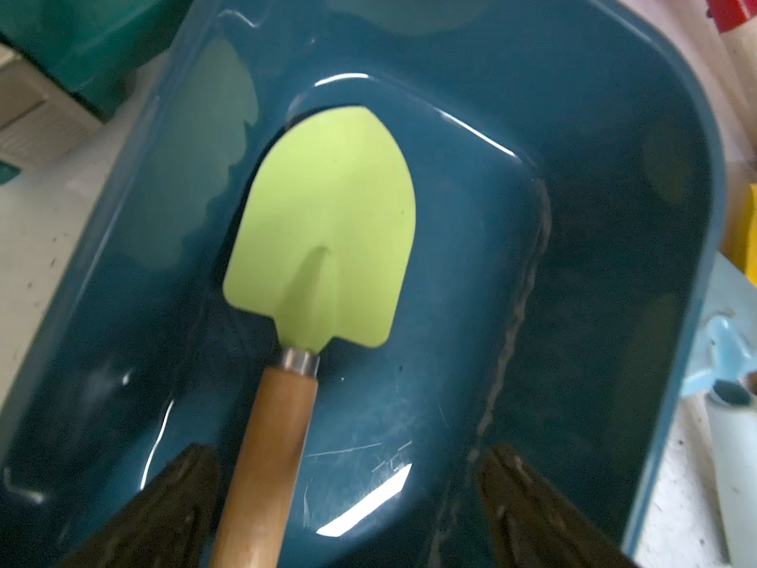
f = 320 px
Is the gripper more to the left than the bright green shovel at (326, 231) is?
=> no
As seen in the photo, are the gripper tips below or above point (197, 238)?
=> below
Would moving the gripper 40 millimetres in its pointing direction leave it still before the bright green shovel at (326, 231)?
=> yes
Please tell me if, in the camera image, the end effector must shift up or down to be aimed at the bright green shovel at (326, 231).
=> up
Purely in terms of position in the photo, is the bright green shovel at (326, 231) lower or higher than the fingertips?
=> higher
